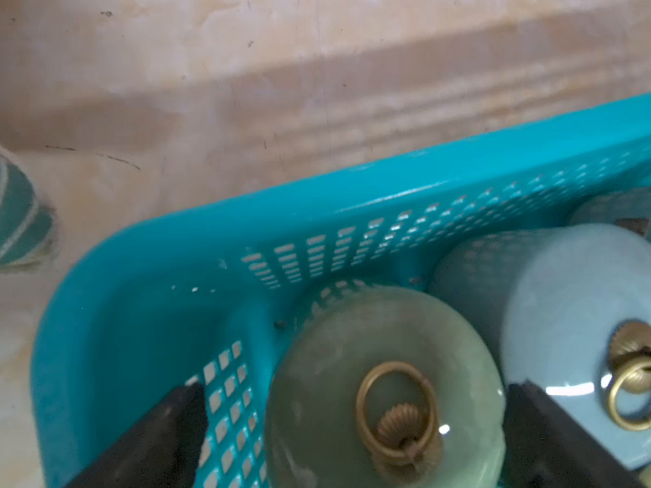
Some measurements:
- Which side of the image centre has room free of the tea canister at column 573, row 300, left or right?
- left
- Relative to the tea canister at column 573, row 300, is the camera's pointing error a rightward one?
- no
